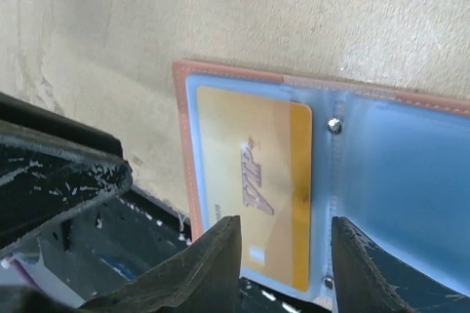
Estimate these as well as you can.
Query: can u tell if the card holder seen at (438, 177) is left or right of gripper
Format: JSON
Result: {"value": "right"}
